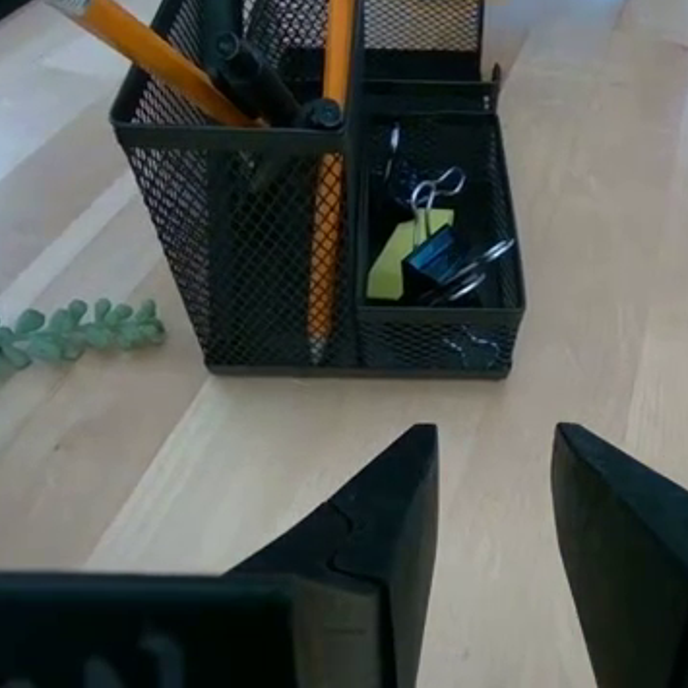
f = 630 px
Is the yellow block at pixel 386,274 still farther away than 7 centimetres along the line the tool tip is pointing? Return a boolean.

True

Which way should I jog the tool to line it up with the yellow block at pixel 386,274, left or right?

Left

